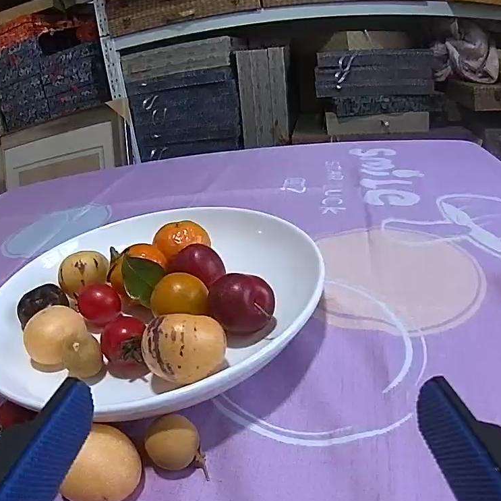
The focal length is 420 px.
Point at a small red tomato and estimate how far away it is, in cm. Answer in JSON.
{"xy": [119, 340], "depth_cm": 22.9}
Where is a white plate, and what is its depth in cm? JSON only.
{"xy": [254, 243], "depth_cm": 35.3}
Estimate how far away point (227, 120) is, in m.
1.381
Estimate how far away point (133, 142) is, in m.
1.427
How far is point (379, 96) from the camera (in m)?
1.238
